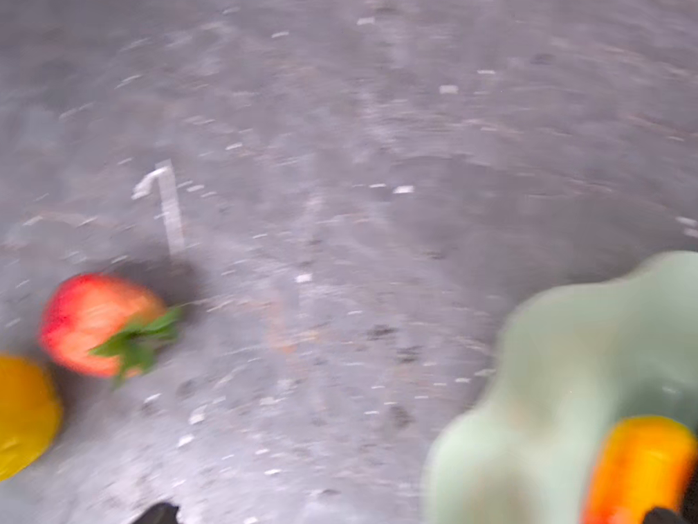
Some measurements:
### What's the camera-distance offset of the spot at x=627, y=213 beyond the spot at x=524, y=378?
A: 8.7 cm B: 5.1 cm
B: 5.1 cm

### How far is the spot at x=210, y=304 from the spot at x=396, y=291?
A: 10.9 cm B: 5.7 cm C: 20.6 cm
A: 10.9 cm

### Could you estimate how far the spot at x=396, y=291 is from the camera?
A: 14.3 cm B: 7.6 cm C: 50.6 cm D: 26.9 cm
D: 26.9 cm

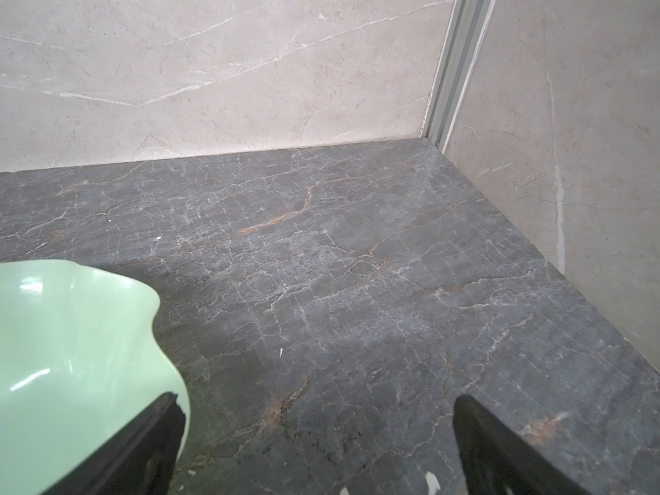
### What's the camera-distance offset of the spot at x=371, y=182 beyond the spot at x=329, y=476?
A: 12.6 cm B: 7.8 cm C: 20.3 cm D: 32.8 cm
C: 20.3 cm

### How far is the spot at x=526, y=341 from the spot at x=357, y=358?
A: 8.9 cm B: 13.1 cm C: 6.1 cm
B: 13.1 cm

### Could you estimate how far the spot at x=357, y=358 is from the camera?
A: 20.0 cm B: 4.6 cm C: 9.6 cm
A: 20.0 cm

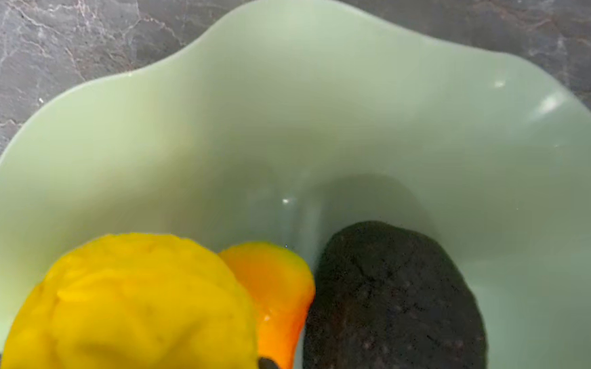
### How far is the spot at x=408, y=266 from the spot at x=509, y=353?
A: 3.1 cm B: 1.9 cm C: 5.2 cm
C: 5.2 cm

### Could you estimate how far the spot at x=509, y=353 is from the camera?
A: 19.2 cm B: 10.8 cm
A: 19.2 cm

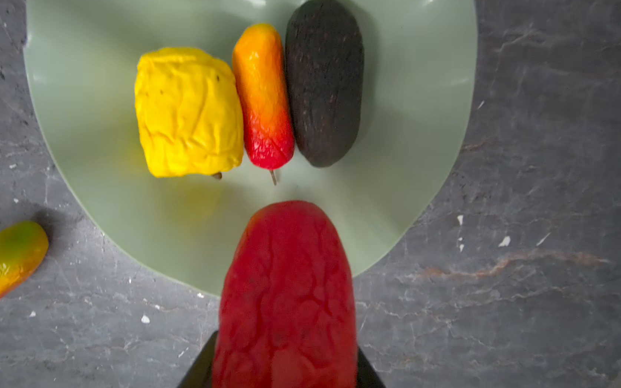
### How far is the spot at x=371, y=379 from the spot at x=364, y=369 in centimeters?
0.3 cm

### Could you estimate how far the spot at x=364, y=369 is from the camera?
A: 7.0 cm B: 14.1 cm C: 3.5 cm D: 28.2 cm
A: 7.0 cm

